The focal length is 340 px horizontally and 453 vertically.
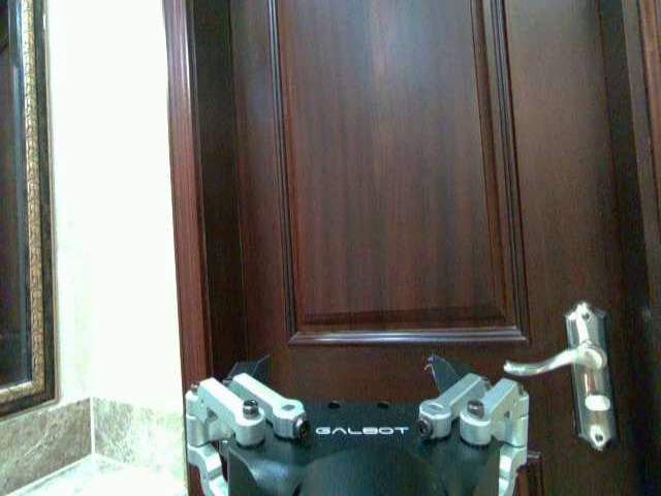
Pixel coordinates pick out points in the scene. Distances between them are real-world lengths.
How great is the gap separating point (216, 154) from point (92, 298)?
1.645 ft

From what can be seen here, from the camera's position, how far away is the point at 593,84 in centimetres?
46.7

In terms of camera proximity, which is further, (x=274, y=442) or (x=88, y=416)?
(x=88, y=416)

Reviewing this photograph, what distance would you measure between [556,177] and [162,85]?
2.665 feet

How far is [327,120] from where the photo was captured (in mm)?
672

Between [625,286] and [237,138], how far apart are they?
0.73 m

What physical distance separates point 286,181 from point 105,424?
0.65 meters

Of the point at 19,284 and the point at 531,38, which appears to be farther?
the point at 19,284

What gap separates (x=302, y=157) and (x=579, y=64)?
47.2 centimetres

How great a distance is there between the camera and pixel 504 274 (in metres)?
0.53

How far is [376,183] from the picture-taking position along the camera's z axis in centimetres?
62.5

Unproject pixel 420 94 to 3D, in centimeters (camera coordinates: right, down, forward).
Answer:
(14.6, -20.5, 58.5)

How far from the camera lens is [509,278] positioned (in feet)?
1.71

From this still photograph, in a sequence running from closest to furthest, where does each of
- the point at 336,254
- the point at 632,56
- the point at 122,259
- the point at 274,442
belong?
the point at 274,442, the point at 632,56, the point at 336,254, the point at 122,259

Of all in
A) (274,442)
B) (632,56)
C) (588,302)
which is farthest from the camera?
(588,302)

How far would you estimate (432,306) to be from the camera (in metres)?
0.58

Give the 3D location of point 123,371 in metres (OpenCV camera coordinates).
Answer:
(-0.529, 0.220, 0.835)

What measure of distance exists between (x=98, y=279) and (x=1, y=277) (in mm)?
183

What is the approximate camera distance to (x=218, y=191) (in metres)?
0.73

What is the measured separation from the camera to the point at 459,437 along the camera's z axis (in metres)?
0.14

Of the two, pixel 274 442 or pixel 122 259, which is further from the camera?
pixel 122 259

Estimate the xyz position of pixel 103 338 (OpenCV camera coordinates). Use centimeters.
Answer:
(-60.9, 16.8, 88.0)

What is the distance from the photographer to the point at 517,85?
513 mm
